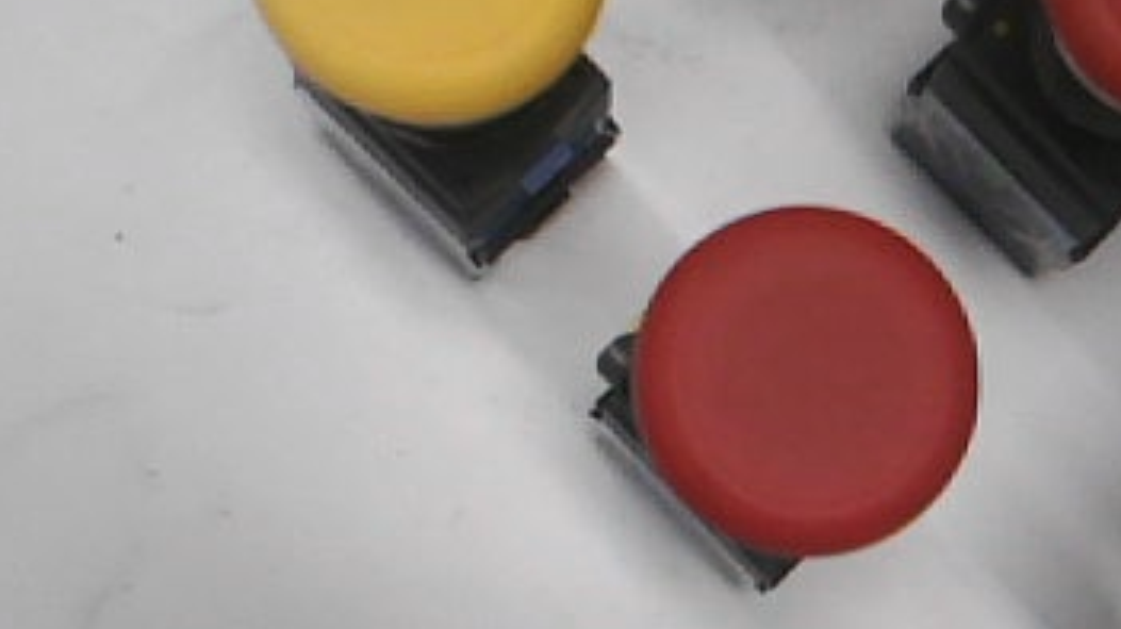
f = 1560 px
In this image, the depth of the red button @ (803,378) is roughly 7 in.
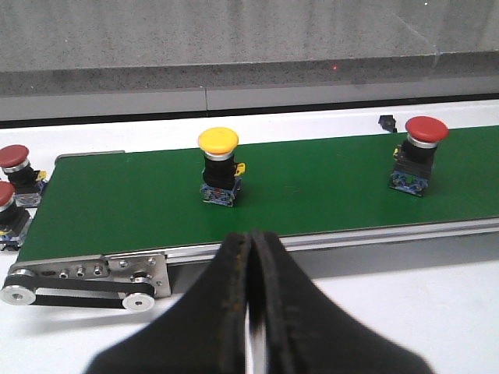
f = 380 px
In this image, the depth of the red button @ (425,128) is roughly 14 in.
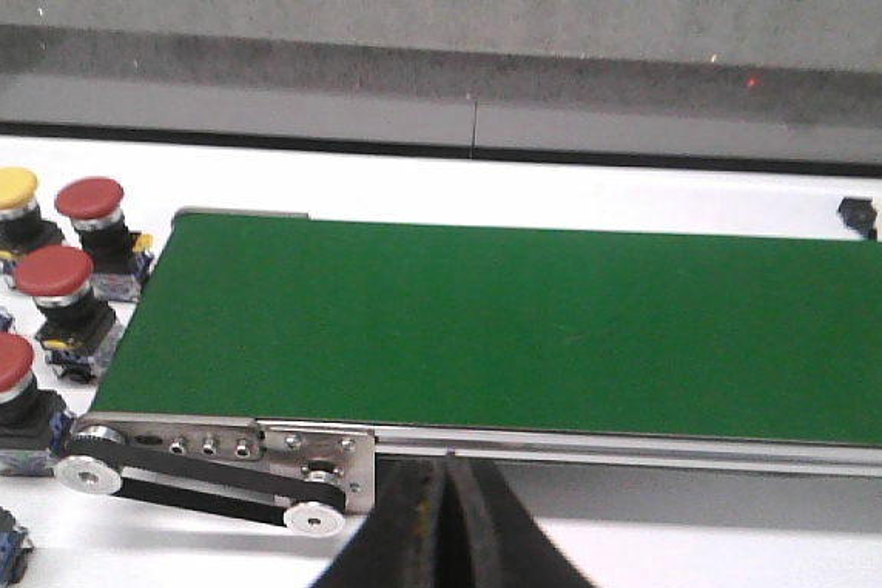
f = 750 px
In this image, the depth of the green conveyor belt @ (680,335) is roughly 15 in.
